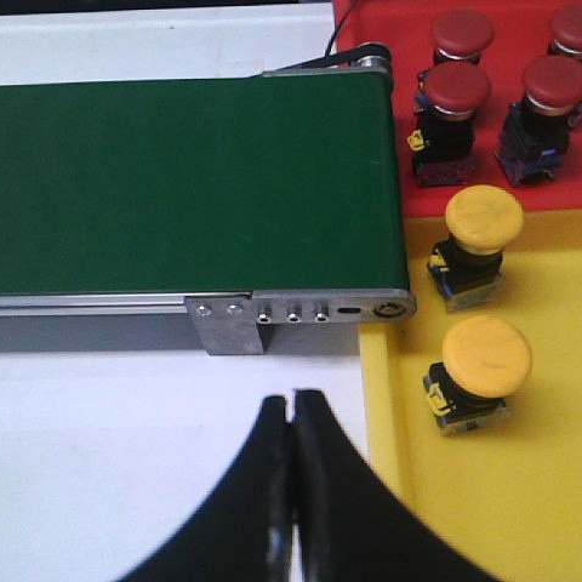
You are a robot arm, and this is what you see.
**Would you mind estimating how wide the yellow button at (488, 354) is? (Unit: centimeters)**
3.7 cm.

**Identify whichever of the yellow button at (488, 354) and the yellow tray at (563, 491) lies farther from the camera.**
The yellow tray.

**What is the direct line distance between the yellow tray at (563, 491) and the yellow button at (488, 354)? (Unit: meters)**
0.099 m.

